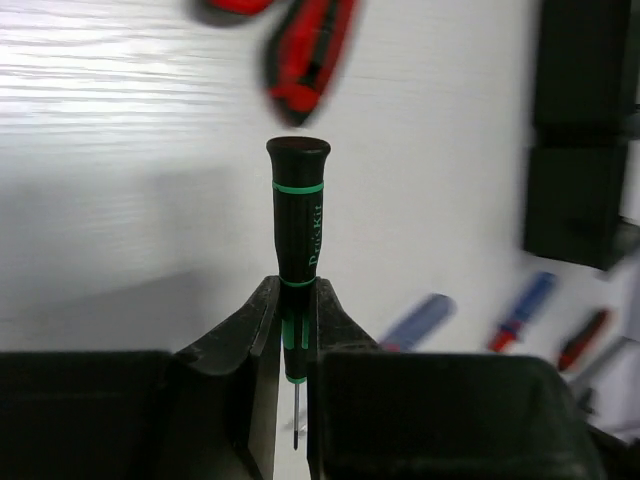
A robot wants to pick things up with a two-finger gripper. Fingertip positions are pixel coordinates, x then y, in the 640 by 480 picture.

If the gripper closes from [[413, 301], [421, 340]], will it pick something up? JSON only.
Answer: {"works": true}

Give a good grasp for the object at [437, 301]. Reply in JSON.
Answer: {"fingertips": [[384, 353], [447, 288]]}

